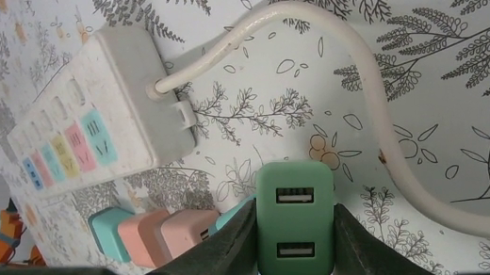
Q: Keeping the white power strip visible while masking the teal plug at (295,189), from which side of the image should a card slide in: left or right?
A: Right.
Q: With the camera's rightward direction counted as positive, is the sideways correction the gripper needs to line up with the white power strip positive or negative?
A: Negative.
